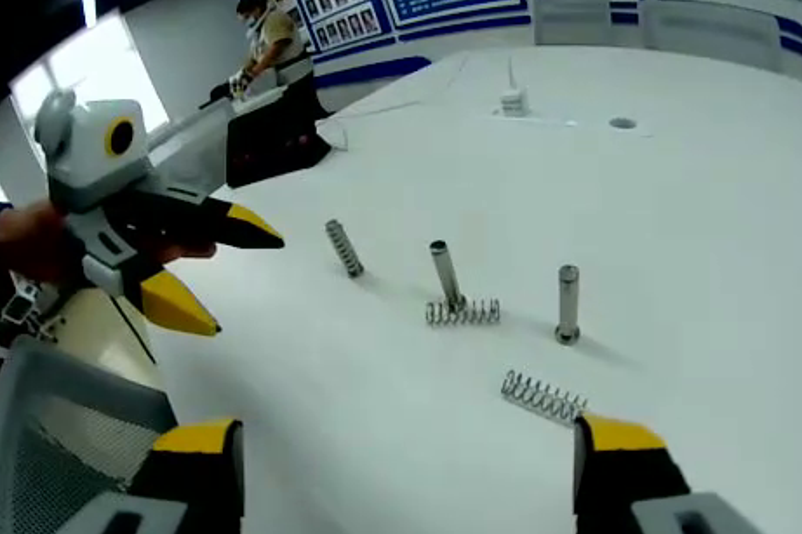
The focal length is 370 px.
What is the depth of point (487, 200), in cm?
36.6
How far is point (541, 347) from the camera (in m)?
0.22
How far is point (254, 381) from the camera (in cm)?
26.5
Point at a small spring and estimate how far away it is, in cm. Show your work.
Position in the image: (482, 312)
Edges: (426, 314), (499, 311)
Apparent span = √((499 - 426)² + (314 - 311)²) = 73 px
True span ≈ 5.4 cm
Distance from the camera = focal length · true span / apparent span = 370 · 5.4 / 73 = 27.4 cm
